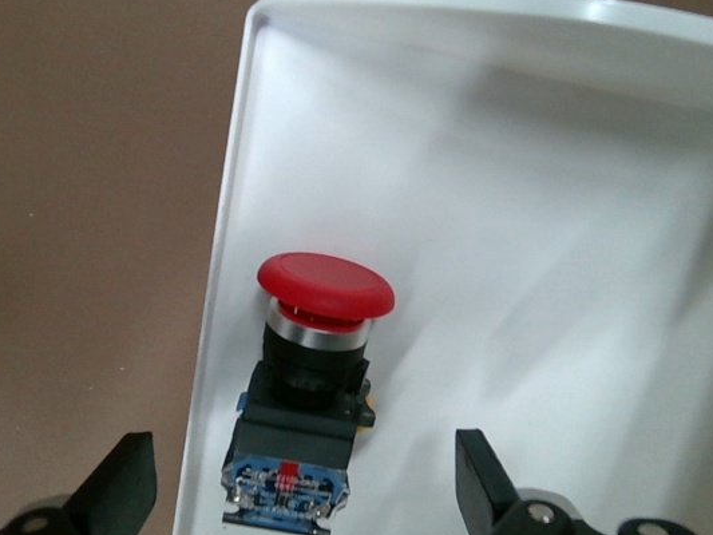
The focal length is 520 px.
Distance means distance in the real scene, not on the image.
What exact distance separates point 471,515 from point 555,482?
70mm

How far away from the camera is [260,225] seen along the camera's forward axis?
15.5 centimetres

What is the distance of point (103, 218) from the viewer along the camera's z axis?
0.996 feet

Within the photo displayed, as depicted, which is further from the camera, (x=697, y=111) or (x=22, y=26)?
(x=22, y=26)

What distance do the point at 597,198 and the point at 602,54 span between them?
0.056 metres

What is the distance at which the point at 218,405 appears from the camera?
165mm

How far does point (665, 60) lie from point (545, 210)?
0.056 m

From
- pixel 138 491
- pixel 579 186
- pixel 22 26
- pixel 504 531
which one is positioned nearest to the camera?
pixel 504 531

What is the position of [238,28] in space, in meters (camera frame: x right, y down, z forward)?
(-0.065, -0.133, 0.281)

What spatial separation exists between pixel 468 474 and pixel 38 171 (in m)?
0.289

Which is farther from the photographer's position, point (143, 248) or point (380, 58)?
point (143, 248)

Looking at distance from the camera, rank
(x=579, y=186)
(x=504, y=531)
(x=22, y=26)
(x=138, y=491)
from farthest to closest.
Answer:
(x=22, y=26) → (x=579, y=186) → (x=138, y=491) → (x=504, y=531)

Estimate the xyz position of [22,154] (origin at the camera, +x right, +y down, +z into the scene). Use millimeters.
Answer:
(-195, -66, 291)

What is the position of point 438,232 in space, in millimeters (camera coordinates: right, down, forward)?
(25, -11, 163)

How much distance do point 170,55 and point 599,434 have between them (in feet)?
0.909

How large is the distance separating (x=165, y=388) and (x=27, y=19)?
23.1cm

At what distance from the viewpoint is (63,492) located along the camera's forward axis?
0.347 m

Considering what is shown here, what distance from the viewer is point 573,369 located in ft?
0.584

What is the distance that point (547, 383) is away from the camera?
179 millimetres

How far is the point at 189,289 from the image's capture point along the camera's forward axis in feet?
1.044

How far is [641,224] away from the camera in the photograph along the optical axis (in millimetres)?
166

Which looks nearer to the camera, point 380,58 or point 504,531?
point 504,531

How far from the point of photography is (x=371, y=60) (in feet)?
0.474
